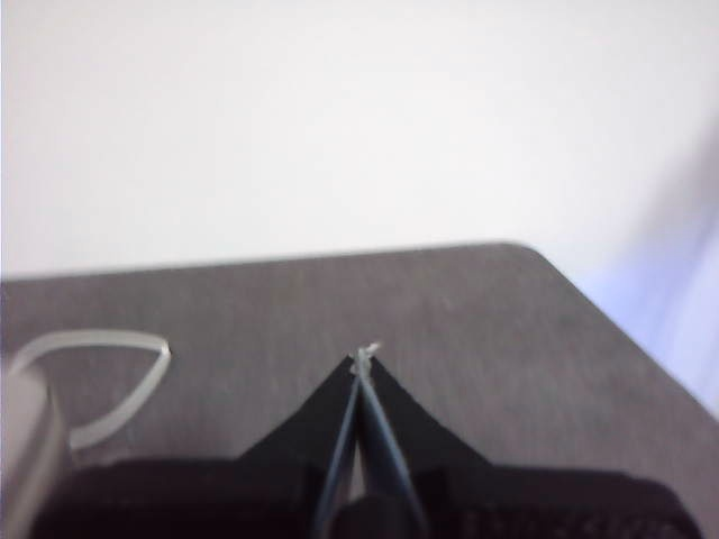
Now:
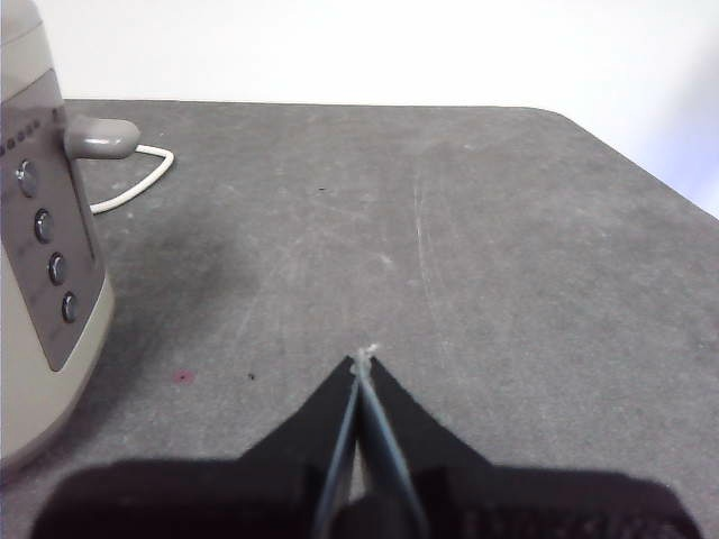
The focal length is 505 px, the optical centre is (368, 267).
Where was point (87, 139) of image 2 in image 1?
hidden
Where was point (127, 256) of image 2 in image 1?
hidden
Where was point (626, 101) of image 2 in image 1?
[594, 232]
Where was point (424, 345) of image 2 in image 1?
out of view
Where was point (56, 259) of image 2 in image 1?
out of view
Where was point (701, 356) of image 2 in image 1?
out of view
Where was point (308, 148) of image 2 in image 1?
[297, 320]
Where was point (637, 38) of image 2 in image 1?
[598, 180]
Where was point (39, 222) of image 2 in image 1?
out of view
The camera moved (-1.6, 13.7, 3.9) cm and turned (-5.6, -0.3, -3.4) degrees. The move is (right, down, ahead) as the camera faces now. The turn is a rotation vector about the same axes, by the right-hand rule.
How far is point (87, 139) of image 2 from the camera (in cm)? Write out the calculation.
Same point in image 1: hidden, so can't triangulate
Depth by eye ≈ 22.1 cm
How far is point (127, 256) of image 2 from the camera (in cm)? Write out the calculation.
Same point in image 1: hidden, so can't triangulate
Depth by eye ≈ 38.1 cm
